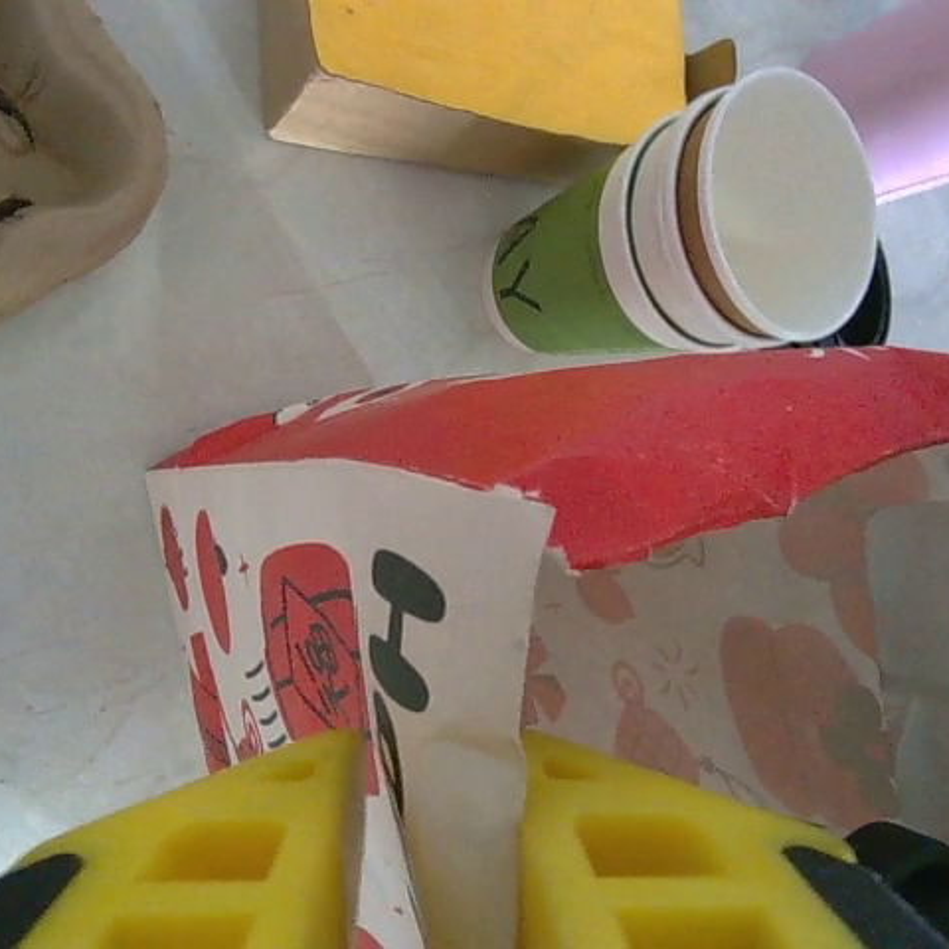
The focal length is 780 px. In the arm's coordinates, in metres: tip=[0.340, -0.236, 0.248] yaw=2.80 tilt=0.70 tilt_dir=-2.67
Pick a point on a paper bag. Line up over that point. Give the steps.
Paper bag: pixel (689, 437)
Going straight down, the gripper lands at: (304, 700)
Gap right in the picture ≈ 0.020 m
Gap up in the picture ≈ 0.039 m
Picture right, in the arm's axes = (cos(yaw), sin(yaw)) = (cos(2.80), sin(2.80)) = (-0.942, 0.335)
Picture up, in the arm's axes = (-sin(yaw), cos(yaw)) = (-0.335, -0.942)
Move = gap right × picture right + gap up × picture up = 0.020 × (-0.942, 0.335) + 0.039 × (-0.335, -0.942) = (-0.032, -0.030) m
New position = tip + move = (0.340, -0.236) + (-0.032, -0.030) = (0.308, -0.266) m
Length of the move = √((-0.032)² + (-0.030)²) = 0.044 m
Lined up to begin with (within 0.02 m)? 0.044 ≥ 0.02, so no
